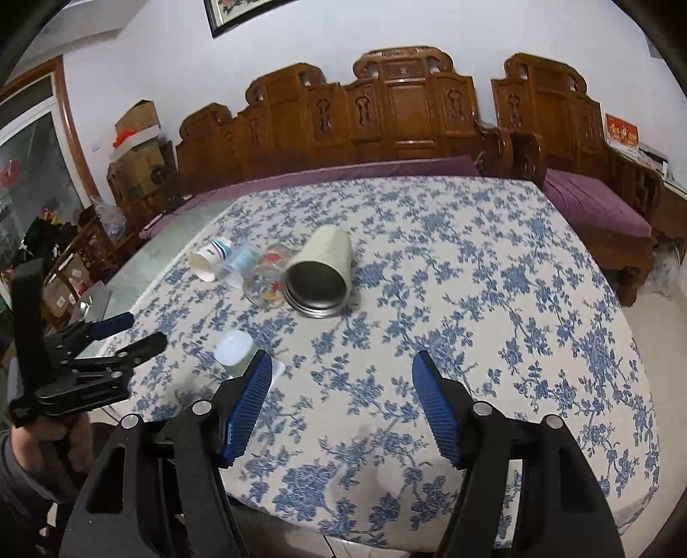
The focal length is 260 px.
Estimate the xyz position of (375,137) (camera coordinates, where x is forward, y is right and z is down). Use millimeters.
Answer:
(1218, 179, -800)

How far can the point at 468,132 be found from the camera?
104.6 cm

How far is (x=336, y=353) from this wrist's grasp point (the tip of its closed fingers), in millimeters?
187

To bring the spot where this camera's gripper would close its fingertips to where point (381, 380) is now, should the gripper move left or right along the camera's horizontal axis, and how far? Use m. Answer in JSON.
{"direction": "right", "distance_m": 0.042}

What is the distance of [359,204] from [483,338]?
44.6cm

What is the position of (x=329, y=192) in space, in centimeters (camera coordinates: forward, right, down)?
(72.1, -3.4, -27.9)

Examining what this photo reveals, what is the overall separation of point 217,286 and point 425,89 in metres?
1.313

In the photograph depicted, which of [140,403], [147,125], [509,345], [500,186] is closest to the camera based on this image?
[509,345]

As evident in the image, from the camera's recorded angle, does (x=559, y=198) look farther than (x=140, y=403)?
Yes

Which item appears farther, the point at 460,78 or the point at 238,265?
the point at 460,78

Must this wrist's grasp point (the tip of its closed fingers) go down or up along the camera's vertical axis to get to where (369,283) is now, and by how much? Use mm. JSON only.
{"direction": "up", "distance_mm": 45}

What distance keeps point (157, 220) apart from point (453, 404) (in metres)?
1.938

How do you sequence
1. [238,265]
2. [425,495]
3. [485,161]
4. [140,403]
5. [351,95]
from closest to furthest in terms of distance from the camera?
[425,495], [140,403], [238,265], [485,161], [351,95]

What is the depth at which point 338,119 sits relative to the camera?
48.25 inches

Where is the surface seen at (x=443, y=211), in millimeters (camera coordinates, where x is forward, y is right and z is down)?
(521, 217, -167)

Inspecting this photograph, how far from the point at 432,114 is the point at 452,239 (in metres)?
1.044

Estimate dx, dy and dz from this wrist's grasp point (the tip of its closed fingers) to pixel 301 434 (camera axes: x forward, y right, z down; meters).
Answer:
(0.111, -0.042, 0.112)

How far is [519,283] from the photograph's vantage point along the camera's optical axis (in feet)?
1.073

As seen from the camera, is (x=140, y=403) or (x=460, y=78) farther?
(x=460, y=78)

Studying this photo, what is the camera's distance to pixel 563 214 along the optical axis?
617 mm

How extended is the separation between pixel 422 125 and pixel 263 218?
99.2 centimetres

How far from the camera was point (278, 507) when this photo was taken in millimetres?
181

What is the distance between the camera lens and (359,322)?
1.118ft

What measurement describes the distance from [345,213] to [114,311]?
26.24 inches

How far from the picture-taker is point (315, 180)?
121.6 cm

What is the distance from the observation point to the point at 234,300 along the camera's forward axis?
1.409 ft

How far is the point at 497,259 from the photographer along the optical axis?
14.78 inches
